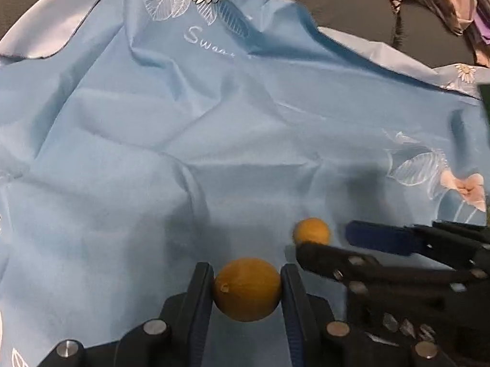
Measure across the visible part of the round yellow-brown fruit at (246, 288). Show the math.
Physical size ≈ 2.5 cm
Endpoints: (246, 257), (246, 322)
Size in the image = 322 - 257 = 65 px
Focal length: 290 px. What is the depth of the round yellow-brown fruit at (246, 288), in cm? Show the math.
Distance from the camera = focal length × physical size / size in the image = 290 × 2.5 / 65 = 11.2 cm
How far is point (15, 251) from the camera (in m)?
0.149
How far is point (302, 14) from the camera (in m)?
0.387
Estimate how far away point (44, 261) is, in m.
0.151
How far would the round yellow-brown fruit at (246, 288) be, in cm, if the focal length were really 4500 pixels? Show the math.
Distance from the camera = focal length × physical size / size in the image = 4500 × 2.5 / 65 = 173.1 cm
